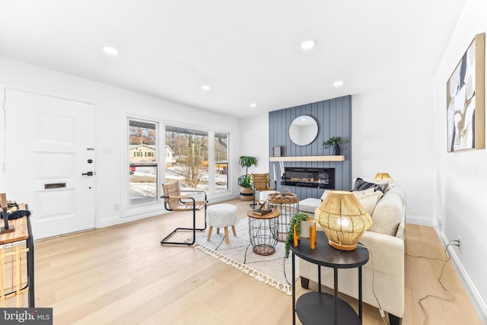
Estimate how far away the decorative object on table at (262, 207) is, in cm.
244.0
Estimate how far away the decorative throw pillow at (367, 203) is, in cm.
167.0
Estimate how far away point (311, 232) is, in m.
1.361
